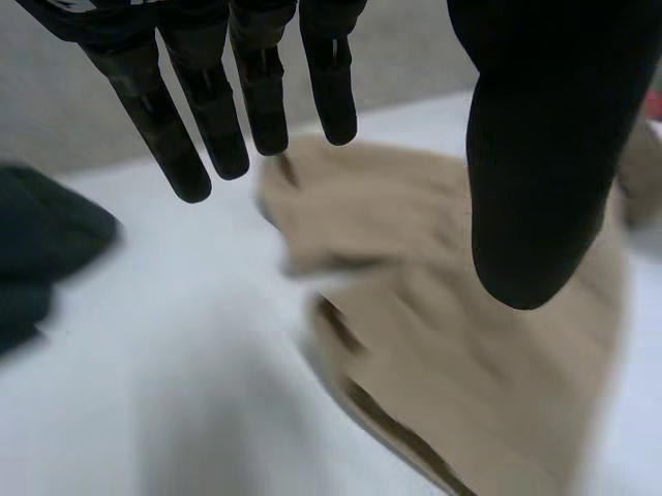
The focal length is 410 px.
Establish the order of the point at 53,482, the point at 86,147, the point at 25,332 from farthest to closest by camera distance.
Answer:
the point at 86,147 > the point at 25,332 > the point at 53,482

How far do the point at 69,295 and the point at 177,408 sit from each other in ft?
0.614

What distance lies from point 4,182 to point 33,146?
1.192 feet

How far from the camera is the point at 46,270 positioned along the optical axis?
0.375 m

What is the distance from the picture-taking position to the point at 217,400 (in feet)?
0.898

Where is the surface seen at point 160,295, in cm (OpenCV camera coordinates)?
(-15.5, 4.0, 36.8)

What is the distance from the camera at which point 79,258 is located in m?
0.404

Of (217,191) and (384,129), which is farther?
(384,129)

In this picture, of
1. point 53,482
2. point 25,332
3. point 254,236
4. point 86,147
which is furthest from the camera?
point 86,147

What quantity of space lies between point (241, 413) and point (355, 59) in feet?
2.472

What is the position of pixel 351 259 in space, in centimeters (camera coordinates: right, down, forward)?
(1.9, 0.8, 39.8)

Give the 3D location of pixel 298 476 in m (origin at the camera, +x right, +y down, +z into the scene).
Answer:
(-0.020, 0.131, 0.235)

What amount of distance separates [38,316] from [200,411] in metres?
0.186

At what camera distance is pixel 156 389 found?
0.927 ft

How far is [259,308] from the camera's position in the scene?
1.137ft

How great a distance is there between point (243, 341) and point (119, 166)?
53.3 cm

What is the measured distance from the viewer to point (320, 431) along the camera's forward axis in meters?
0.256

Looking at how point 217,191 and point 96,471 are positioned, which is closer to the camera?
point 96,471

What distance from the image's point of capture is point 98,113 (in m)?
0.660

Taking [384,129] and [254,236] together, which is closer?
[254,236]

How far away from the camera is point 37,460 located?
0.246 metres

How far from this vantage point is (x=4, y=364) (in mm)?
309

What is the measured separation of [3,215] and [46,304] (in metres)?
0.083
